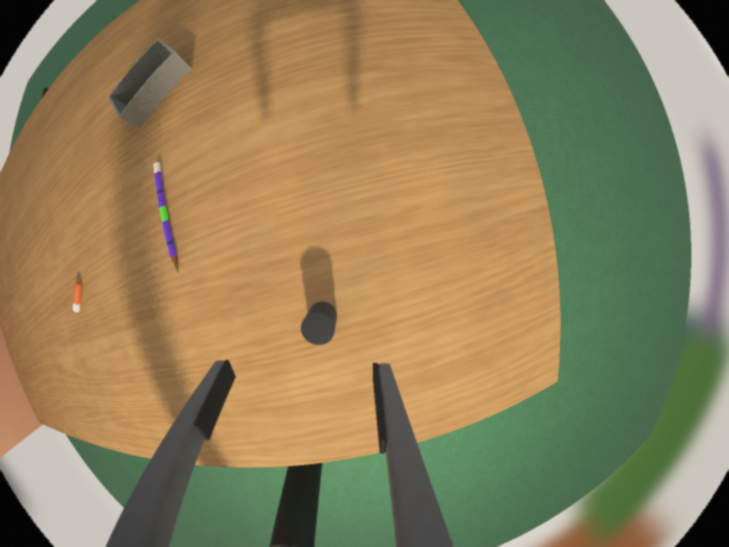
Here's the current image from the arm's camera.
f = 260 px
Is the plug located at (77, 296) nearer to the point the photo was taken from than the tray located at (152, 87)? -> no
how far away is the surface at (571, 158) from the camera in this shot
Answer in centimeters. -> About 112.7 cm.
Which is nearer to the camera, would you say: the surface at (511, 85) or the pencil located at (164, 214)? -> The pencil located at (164, 214) is in front.
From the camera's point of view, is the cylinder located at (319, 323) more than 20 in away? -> no
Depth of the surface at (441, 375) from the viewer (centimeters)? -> Depth: 24.6 cm.
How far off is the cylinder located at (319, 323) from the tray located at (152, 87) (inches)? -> 12.6 in or so.
